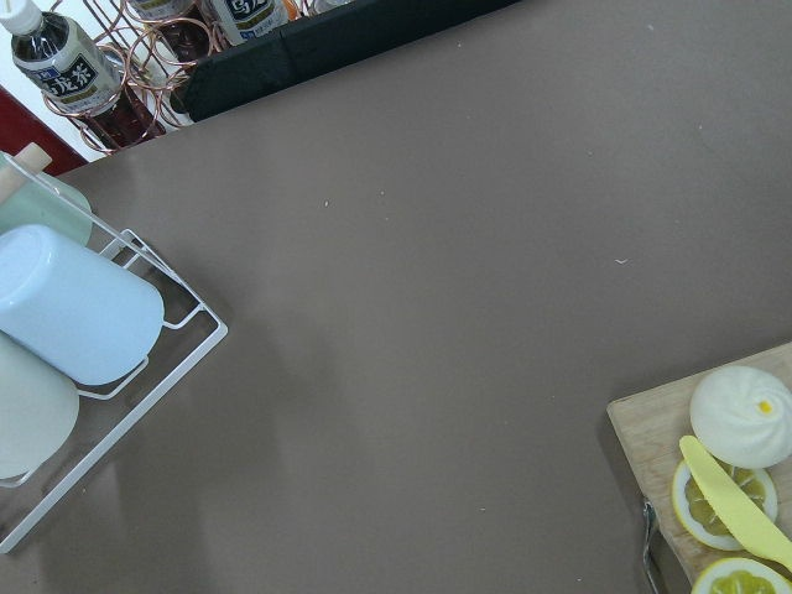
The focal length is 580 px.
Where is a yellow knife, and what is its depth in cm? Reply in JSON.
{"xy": [744, 519], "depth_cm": 32.4}
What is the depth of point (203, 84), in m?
0.499
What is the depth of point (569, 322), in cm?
40.7
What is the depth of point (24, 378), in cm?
31.8
